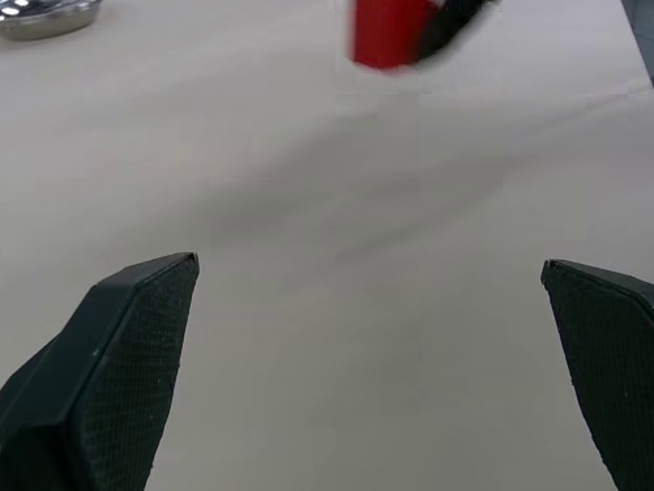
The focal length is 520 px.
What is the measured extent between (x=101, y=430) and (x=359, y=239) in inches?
7.43

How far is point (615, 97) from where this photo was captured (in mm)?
334

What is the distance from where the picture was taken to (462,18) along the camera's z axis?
27.3 centimetres

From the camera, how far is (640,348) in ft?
0.233

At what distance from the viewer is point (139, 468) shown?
7.2 cm

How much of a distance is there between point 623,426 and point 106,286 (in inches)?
3.09

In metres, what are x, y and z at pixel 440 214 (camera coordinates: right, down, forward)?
(0.056, -0.015, 0.253)

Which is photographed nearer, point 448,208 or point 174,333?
point 174,333

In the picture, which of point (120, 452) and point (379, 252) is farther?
point (379, 252)

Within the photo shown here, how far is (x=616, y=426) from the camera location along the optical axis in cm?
7.5

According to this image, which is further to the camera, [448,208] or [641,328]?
[448,208]

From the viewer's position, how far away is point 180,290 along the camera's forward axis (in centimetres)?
9.3

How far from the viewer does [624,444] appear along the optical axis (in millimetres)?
73

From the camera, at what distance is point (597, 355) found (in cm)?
8.1

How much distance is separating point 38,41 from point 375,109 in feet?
1.647

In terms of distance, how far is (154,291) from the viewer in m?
0.080

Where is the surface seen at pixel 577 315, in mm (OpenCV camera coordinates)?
(43, 12, 88)

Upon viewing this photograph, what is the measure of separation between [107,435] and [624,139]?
1.034 ft

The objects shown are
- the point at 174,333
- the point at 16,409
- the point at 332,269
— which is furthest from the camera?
the point at 332,269

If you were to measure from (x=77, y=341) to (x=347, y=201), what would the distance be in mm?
212

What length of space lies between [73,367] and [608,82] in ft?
1.272

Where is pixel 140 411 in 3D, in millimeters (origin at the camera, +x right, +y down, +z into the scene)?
(-26, 23, 73)

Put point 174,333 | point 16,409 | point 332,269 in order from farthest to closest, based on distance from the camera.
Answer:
point 332,269 > point 174,333 > point 16,409
